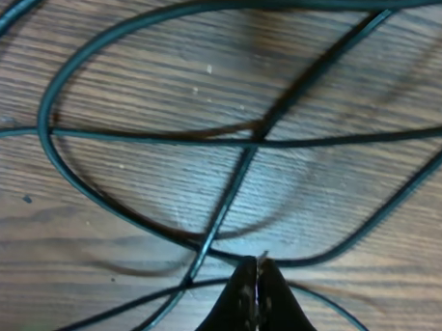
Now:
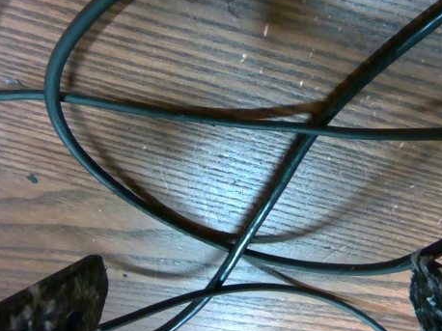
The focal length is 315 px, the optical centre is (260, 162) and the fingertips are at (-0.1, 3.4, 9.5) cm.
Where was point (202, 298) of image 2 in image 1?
[176, 293]
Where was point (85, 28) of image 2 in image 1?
[68, 74]
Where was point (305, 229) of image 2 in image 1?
[261, 226]
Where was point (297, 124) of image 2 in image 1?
[243, 140]
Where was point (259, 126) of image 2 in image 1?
[213, 143]
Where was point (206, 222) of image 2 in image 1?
[178, 226]
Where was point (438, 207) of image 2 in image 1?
[368, 201]
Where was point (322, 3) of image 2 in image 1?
[251, 46]
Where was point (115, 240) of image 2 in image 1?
[102, 248]
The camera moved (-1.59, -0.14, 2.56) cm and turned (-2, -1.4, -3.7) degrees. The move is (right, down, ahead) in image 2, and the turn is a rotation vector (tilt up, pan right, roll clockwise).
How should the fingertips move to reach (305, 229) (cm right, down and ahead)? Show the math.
Match in image 1: (261, 226)
Lens distortion: small
With the camera's turn undone = (261, 226) rotated by (2, 1.4, 3.7) degrees = (265, 215)
Disparity in x = 265 − 305 = -40 px
Pixels from centre = 265 − 260 = 5 px
Depth = (focal length × move right − pixels from centre × move ahead) / disparity = (315 × (-1.59) − 5 × 2.56) / (-40) = (-500.85 − 12.8) / (-40) = -513.65 / (-40) = 12.8 cm
Right of the camera = (x − centre x) × depth / focal length = (305 − 260) × 12.8 / 315 = 1.8 cm
Down from the camera = (y − centre y) × depth / focal length = (229 − 162) × 12.8 / 315 = 2.7 cm
Offset = (right, down, depth) − fingertips = (1.8, 2.7, 12.8) − (-0.1, 3.4, 9.5) = (1.9, -0.7, 3.3) cm
Between the fingers? no
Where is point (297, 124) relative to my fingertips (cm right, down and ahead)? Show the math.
Match in image 1: (243, 140)
Lens distortion: small
With the camera's turn undone = (243, 140) rotated by (2, 1.4, 3.7) degrees = (252, 128)
Disparity in x = 252 − 297 = -45 px
Pixels from centre = 252 − 260 = -8 px
Depth = (focal length × move right − pixels from centre × move ahead) / disparity = (315 × (-1.59) − (-8) × 2.56) / (-45) = (-500.85 − (-20.48)) / (-45) = -480.37 / (-45) = 10.7 cm
Right of the camera = (x − centre x) × depth / focal length = (297 − 260) × 10.7 / 315 = 1.3 cm
Down from the camera = (y − centre y) × depth / focal length = (124 − 162) × 10.7 / 315 = -1.3 cm
Offset = (right, down, depth) − fingertips = (1.3, -1.3, 10.7) − (-0.1, 3.4, 9.5) = (1.4, -4.7, 1.2) cm
Between the fingers? no
